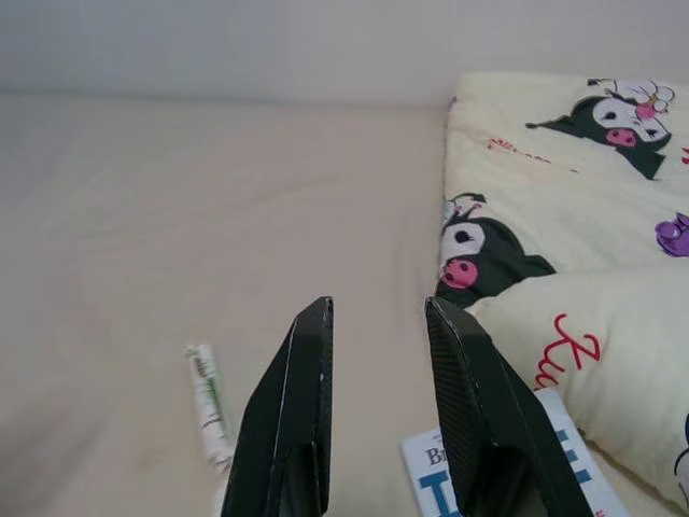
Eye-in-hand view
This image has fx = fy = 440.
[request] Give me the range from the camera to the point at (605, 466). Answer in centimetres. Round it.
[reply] approx. 38 centimeters
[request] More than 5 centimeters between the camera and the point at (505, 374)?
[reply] yep
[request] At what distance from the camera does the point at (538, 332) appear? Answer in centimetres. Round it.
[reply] approx. 40 centimeters
